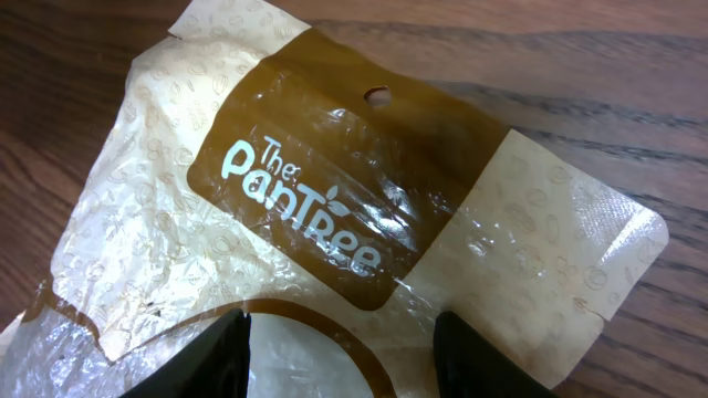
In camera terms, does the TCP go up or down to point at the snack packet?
up
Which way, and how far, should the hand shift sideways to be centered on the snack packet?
left by 0.3 cm
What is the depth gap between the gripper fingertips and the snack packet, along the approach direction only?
1.5 cm
